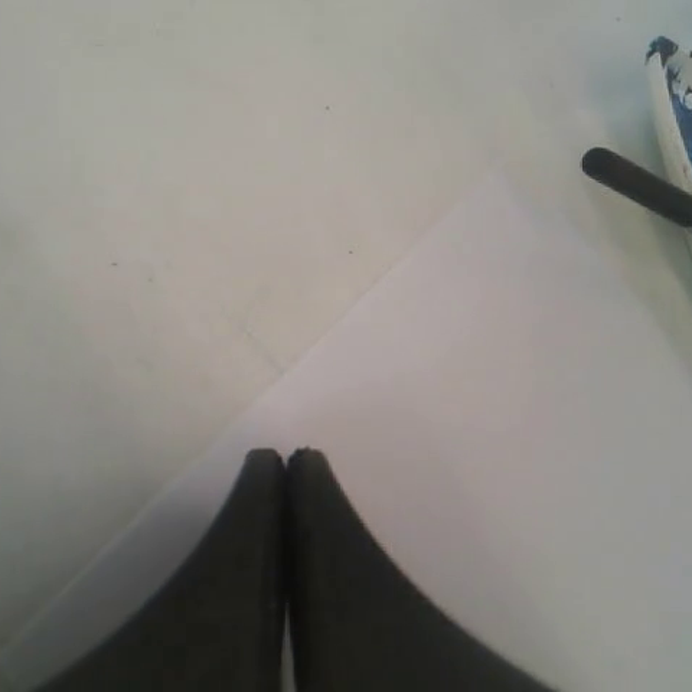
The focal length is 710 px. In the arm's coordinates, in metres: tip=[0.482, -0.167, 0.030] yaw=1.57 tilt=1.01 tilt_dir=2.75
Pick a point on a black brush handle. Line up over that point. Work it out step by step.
Black brush handle: at (606, 166)
Where the gripper would land: (271, 509)
Gap right in the picture ≈ 0.104 m
Gap up in the picture ≈ 0.113 m
Picture right, in the arm's axes = (cos(yaw), sin(yaw)) = (cos(1.57), sin(1.57)) = (0.001, 1.000)
Picture up, in the arm's axes = (-sin(yaw), cos(yaw)) = (-1.000, 0.001)
Move = gap right × picture right + gap up × picture up = 0.104 × (0.001, 1.000) + 0.113 × (-1.000, 0.001) = (-0.113, 0.104) m
Goal = tip + move = (0.482, -0.167) + (-0.113, 0.104) = (0.369, -0.063) m
Distance to move = √((-0.113)² + 0.104²) = 0.154 m
Lined up before the move (within 0.02 m)? 0.154 ≥ 0.02, so no
